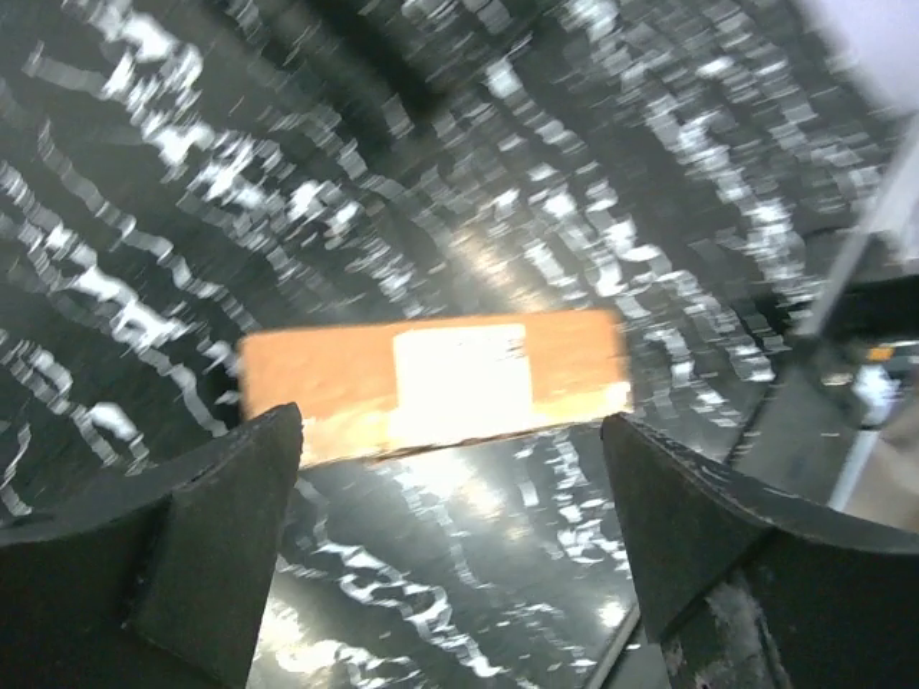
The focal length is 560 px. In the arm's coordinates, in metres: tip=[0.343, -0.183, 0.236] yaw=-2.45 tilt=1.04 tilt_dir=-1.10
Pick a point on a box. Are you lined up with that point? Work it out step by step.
Box: at (384, 391)
Where the gripper would land if lowered vertically: (348, 423)
Offset right in the image ≈ 0.019 m
Offset up in the image ≈ 0.018 m
Image right, in the arm's axes = (cos(yaw), sin(yaw)) = (cos(-2.45), sin(-2.45)) = (-0.770, -0.638)
Image up, in the arm's axes = (-sin(yaw), cos(yaw)) = (0.638, -0.770)
Move = offset right * image right + offset up * image up = 0.019 * (-0.770, -0.638) + 0.018 * (0.638, -0.770) = (-0.003, -0.026) m
Target = tip + move = (0.343, -0.183) + (-0.003, -0.026) = (0.340, -0.209) m
Length of the move = sqrt((-0.003)^2 + (-0.026)^2) = 0.026 m
Lined up (within 0.02 m)? 0.026 >= 0.02, so no
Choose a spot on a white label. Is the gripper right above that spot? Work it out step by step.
White label: at (464, 381)
Where the gripper would land if lowered vertically: (348, 423)
Offset right in the image ≈ 0.066 m
Offset up in the image ≈ 0.025 m
Image right, in the arm's axes = (cos(yaw), sin(yaw)) = (cos(-2.45), sin(-2.45)) = (-0.770, -0.638)
Image up, in the arm's axes = (-sin(yaw), cos(yaw)) = (0.638, -0.770)
Move = offset right * image right + offset up * image up = 0.066 * (-0.770, -0.638) + 0.025 * (0.638, -0.770) = (-0.035, -0.061) m
Target = tip + move = (0.343, -0.183) + (-0.035, -0.061) = (0.308, -0.244) m
Length of the move = sqrt((-0.035)^2 + (-0.061)^2) = 0.070 m
Lined up (within 0.02 m)? 0.070 >= 0.02, so no
